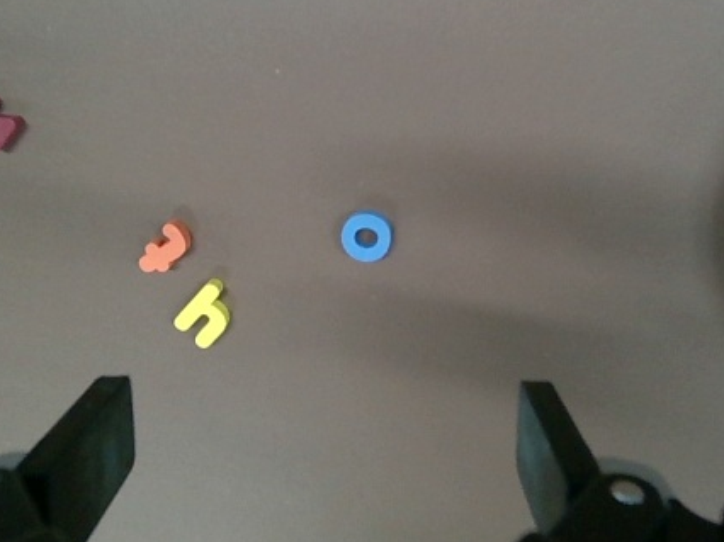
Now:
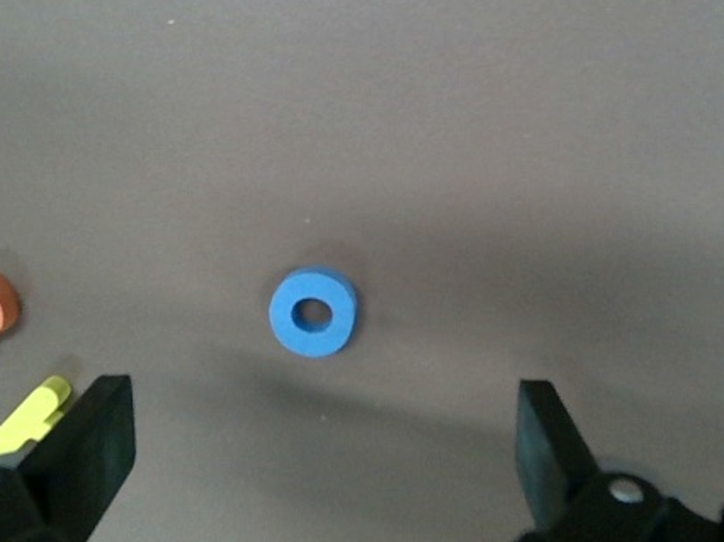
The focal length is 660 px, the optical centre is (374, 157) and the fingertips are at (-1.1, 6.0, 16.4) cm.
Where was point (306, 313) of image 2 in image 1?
[363, 237]
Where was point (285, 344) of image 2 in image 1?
[351, 255]
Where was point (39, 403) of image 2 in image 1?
[207, 293]
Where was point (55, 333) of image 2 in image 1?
[212, 254]
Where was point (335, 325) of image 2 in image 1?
[380, 243]
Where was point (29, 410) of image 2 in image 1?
[202, 297]
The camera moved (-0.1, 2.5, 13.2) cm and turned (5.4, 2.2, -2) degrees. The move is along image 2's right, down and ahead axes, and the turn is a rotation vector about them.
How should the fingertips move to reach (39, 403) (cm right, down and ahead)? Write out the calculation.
In image 1: (207, 293)
Lens distortion: small
Without the rotation = (207, 293) rotated by (-5.4, -2.2, 2) degrees = (169, 355)
Disparity in x = 169 − 39 = 130 px
Pixels from centre = 169 − 374 = -205 px
Depth = (focal length × move right − pixels from centre × move ahead) / disparity = (660 × (-0.1) − (-205) × 13.2) / 130 = (-66 − (-2706)) / 130 = 2640 / 130 = 20.3 cm
Right of the camera ≈ -10.4 cm
Down from the camera ≈ 7.7 cm
From the fingertips = (right, down, depth) − fingertips = (-10.4, 7.7, 20.3) − (-1.1, 6.0, 16.4) = (-9.3, 1.7, 3.9) cm
If I closed now, would that point be between the fingertips? no
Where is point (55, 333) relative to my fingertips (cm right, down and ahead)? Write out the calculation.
In image 1: (212, 254)
Lens distortion: small
Without the rotation = (212, 254) rotated by (-5.4, -2.2, 2) degrees = (177, 314)
Disparity in x = 177 − 55 = 122 px
Pixels from centre = 177 − 374 = -197 px
Depth = (focal length × move right − pixels from centre × move ahead) / disparity = (660 × (-0.1) − (-197) × 13.2) / 122 = (-66 − (-2600.4)) / 122 = 2534.4 / 122 = 20.8 cm
Right of the camera = (x − centre x) × depth / focal length = (55 − 374) × 20.8 / 660 = -10.1 cm
Down from the camera = (y − centre y) × depth / focal length = (333 − 157) × 20.8 / 660 = 5.5 cm
From the fingertips = (right, down, depth) − fingertips = (-10.1, 5.5, 20.8) − (-1.1, 6.0, 16.4) = (-9.0, -0.5, 4.4) cm
If I closed now, would that point be between the fingertips? no
